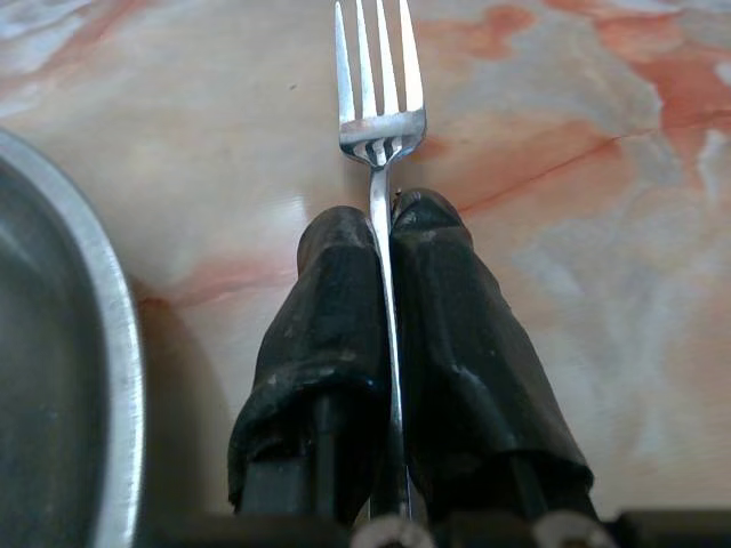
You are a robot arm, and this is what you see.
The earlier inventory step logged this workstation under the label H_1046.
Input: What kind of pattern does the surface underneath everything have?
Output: It has a marbled pattern, with reddish-orange patches and veins over a paler background.
Input: What's the distance to the spot at pixel (390, 484) from the camera position in cm? No need to be exact.
Output: 7 centimeters
Input: Estimate, in the real 3D scene, the distance from the spot at pixel (390, 484) to the fork located at (377, 127). In cm, please. No need to be exact.
Output: 8 centimeters
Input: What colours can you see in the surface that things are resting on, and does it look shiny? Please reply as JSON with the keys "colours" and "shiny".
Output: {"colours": ["beige", "reddish-orange", "pale grey"], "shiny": true}
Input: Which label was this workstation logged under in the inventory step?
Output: It was logged under the label H_1046.
Input: Which is farther out, the fork located at (377, 127) or the spot at pixel (684, 444)?
Output: The fork located at (377, 127)
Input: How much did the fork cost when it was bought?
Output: The photo can't show what the fork cost, so I can't tell.
Input: Identify the one closer to the camera: the spot at pixel (479, 85) or the spot at pixel (651, 443).
Output: The spot at pixel (651, 443)
